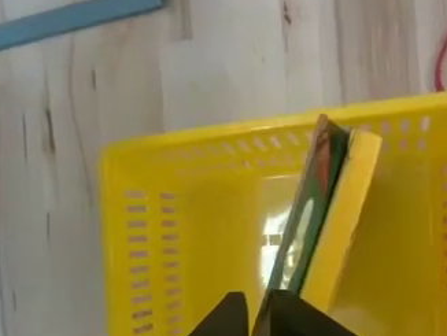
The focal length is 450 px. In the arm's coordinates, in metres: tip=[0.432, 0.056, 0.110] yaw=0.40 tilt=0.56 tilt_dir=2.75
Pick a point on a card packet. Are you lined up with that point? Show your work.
Card packet: pixel (317, 229)
Where the gripper would land: (339, 281)
Gap right in the picture ≈ 0.012 m (measured in the arm's xy plane; from this camera angle, the point appears left of the landing spot)
Gap up in the picture ≈ 0.020 m
Picture right, in the arm's axes = (cos(yaw), sin(yaw)) = (cos(0.40), sin(0.40)) = (0.921, 0.389)
Picture up, in the arm's axes = (-sin(yaw), cos(yaw)) = (-0.389, 0.921)
Move = gap right × picture right + gap up × picture up = 0.012 × (0.921, 0.389) + 0.020 × (-0.389, 0.921) = (0.003, 0.023) m
Goal = tip + move = (0.432, 0.056) + (0.003, 0.023) = (0.435, 0.079) m
Length of the move = √(0.003² + 0.023²) = 0.023 m
Lined up (within 0.02 m)? 0.023 ≥ 0.02, so no
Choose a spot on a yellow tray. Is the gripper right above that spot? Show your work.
Yellow tray: pixel (139, 256)
Where the gripper would land: (339, 281)
Gap right in the picture ≈ -0.083 m
Gap up in the picture ≈ 0.012 m
Picture right, in the arm's axes = (cos(yaw), sin(yaw)) = (cos(0.40), sin(0.40)) = (0.921, 0.389)
Picture up, in the arm's axes = (-sin(yaw), cos(yaw)) = (-0.389, 0.921)
Move = gap right × picture right + gap up × picture up = -0.083 × (0.921, 0.389) + 0.012 × (-0.389, 0.921) = (-0.081, -0.021) m
Goal = tip + move = (0.432, 0.056) + (-0.081, -0.021) = (0.351, 0.035) m
Length of the move = √((-0.081)² + (-0.021)²) = 0.084 m
Lined up (within 0.02 m)? 0.084 ≥ 0.02, so no
